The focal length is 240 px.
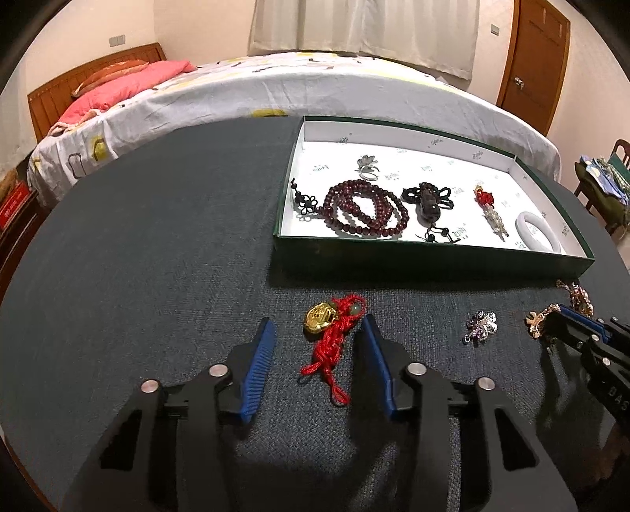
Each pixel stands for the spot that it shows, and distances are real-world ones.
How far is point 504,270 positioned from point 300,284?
5.84 inches

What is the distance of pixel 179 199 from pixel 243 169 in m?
0.076

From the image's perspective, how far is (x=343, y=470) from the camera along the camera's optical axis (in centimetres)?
8.1

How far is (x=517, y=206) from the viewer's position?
0.717 feet

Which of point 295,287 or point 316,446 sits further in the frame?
point 295,287

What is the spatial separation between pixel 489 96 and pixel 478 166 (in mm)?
2045

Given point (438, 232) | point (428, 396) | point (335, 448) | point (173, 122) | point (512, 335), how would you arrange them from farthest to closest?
point (173, 122)
point (438, 232)
point (512, 335)
point (335, 448)
point (428, 396)

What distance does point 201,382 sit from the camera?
6.7 cm

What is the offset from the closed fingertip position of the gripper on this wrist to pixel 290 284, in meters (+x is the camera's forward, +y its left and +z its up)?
(0.014, 0.016, 0.022)

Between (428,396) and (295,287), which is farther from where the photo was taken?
(295,287)

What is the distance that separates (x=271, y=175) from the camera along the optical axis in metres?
0.229

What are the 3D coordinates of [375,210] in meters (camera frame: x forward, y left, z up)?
(0.184, -0.046, 0.042)

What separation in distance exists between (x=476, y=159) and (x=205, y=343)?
1.248 ft

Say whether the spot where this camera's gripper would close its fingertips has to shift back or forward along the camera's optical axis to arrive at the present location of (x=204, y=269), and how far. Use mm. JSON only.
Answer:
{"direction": "forward", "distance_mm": 21}

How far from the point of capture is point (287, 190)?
162 millimetres

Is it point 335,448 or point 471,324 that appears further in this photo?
point 471,324

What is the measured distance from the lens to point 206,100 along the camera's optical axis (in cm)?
40.5

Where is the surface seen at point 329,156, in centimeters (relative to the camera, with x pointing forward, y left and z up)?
(24.6, -1.2, 11.7)

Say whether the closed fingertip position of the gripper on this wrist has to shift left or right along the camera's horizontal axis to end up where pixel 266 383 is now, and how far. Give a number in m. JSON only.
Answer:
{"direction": "left", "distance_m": 0.025}

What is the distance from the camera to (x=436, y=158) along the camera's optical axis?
26.4cm

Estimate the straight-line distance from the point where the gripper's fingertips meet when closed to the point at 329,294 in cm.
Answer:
2.2

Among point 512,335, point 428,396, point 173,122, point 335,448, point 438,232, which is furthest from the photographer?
point 173,122

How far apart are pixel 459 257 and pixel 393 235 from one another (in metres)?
0.056

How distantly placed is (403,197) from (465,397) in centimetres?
17.2

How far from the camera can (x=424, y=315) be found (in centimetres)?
13.3

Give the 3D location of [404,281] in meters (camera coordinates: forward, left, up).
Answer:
(0.148, -0.055, -0.011)

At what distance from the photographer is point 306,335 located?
0.414ft
